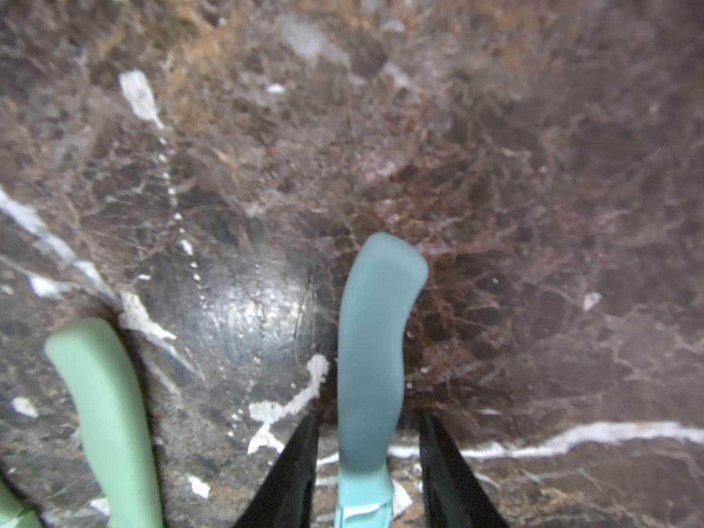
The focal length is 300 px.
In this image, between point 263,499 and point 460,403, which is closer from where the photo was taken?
point 263,499

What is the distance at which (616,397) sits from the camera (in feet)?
0.282

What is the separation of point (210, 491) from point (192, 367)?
54 mm

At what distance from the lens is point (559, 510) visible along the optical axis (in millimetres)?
103

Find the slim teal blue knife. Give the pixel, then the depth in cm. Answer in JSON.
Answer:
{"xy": [377, 319], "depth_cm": 7.3}

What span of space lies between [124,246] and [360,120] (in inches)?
2.81

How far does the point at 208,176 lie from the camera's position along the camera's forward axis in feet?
0.250

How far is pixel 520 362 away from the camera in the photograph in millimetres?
85

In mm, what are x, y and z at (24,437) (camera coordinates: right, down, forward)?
(-119, 59, 113)

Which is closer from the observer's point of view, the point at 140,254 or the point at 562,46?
the point at 562,46

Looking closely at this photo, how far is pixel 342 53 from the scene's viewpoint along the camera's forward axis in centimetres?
6.5

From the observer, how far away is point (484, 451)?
0.097 metres

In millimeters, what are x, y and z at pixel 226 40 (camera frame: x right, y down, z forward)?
(-27, -46, 66)

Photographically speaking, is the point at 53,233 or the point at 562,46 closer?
the point at 562,46

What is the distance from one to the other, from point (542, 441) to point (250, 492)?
106 mm

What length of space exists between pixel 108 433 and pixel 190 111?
93 mm

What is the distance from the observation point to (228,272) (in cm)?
8.4

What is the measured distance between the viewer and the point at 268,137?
72mm
